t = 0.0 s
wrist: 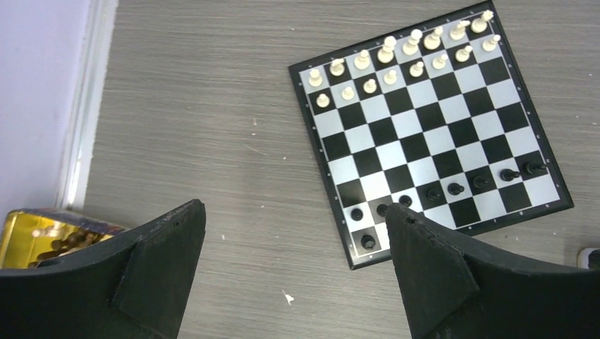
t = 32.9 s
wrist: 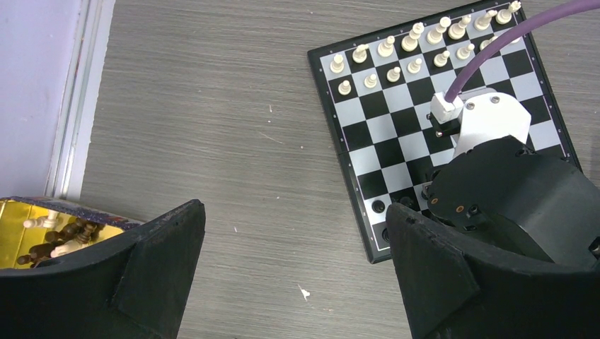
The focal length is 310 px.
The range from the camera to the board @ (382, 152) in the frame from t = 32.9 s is 15 inches.
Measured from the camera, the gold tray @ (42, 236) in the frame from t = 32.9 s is 16 inches away.
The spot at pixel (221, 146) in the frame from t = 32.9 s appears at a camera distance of 16 inches.
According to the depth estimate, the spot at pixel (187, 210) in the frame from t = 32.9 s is 5 inches from the camera.
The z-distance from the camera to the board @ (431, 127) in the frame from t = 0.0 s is 15 inches.
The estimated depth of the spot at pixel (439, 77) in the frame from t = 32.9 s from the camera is 15 inches.
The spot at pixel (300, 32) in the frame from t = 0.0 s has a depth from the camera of 17 inches.
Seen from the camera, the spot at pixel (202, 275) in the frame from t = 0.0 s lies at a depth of 17 inches.
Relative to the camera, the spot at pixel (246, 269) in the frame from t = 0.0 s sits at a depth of 16 inches.
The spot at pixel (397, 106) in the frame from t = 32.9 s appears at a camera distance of 15 inches.
